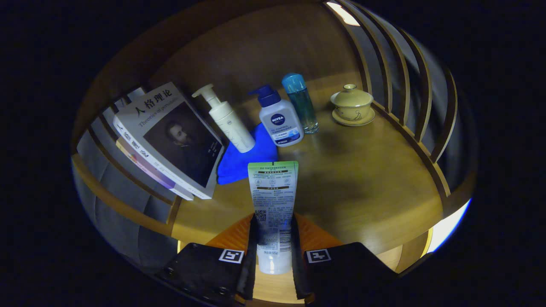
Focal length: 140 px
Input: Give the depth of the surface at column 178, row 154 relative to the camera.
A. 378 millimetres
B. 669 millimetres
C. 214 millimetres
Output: C
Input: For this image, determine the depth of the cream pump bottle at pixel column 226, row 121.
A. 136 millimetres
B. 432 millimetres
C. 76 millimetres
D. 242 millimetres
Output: D
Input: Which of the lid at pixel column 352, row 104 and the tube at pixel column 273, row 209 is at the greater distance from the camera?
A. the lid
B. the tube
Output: A
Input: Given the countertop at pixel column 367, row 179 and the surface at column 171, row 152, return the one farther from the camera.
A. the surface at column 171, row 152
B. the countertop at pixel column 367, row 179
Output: A
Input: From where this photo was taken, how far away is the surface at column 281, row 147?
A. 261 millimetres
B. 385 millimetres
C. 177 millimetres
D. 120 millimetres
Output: A
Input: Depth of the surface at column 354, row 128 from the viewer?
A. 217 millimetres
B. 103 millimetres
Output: A
